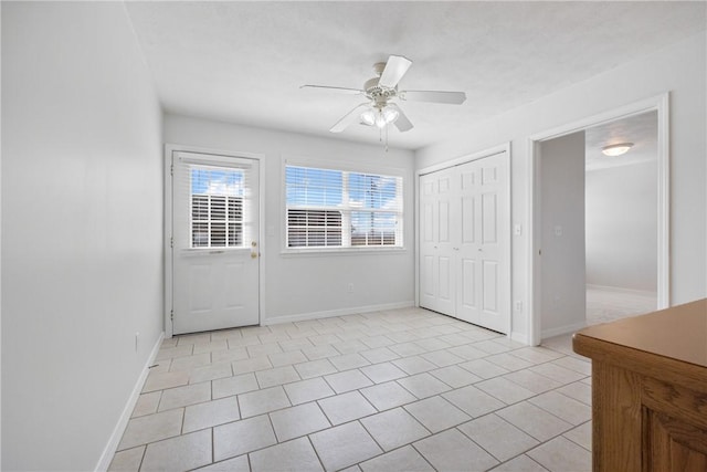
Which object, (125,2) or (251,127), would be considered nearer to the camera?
(125,2)

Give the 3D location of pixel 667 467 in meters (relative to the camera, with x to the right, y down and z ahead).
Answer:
(0.49, 0.36, 0.49)

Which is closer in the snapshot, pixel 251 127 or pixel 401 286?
pixel 251 127

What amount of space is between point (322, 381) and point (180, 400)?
991 mm

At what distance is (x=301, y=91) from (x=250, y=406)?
265 centimetres

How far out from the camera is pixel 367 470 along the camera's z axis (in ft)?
5.08

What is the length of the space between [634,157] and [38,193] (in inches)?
306

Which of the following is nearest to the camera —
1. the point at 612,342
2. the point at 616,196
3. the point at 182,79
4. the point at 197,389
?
the point at 612,342

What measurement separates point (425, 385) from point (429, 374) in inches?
8.0

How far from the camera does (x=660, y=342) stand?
0.56 m

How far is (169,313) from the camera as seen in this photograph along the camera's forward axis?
3557 millimetres

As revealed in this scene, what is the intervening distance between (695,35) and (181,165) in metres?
4.58

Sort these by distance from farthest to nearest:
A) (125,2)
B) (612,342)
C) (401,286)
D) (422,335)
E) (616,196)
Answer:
1. (616,196)
2. (401,286)
3. (422,335)
4. (125,2)
5. (612,342)

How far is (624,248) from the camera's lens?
6352 millimetres

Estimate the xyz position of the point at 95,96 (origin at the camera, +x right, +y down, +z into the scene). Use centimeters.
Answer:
(-121, -65, 148)

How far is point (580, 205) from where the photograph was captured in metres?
3.88

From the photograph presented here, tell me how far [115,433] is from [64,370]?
2.74 feet

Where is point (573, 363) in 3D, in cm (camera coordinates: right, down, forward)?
(198, 114, 284)

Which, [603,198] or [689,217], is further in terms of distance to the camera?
[603,198]

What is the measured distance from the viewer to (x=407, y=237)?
5.02 metres

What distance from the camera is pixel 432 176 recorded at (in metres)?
4.72

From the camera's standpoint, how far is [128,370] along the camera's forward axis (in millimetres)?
2045

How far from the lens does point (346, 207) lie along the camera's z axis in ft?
15.0
